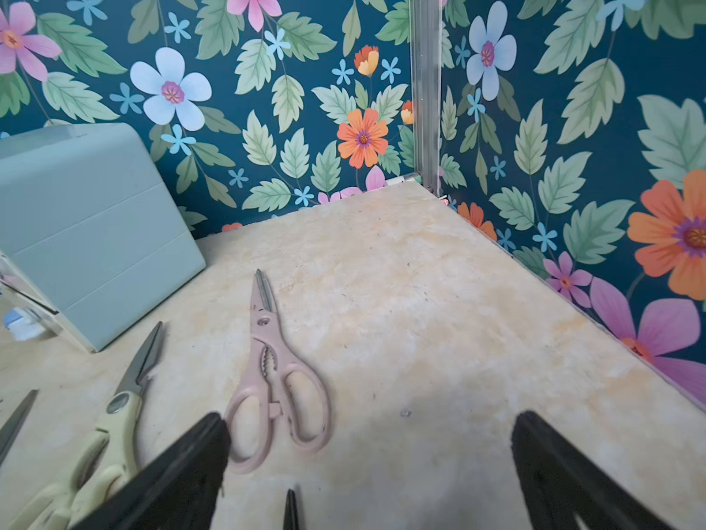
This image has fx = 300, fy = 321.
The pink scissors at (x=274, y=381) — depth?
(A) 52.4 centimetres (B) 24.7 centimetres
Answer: B
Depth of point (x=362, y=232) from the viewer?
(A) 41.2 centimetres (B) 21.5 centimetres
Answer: A
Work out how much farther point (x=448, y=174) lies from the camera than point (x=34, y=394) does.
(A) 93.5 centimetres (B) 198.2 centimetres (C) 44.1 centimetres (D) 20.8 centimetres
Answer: D
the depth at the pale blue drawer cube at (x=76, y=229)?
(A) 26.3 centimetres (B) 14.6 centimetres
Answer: A
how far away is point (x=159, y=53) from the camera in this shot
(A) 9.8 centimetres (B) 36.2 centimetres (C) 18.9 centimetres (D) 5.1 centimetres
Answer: B
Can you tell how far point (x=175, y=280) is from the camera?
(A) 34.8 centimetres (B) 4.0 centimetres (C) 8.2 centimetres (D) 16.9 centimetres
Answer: A
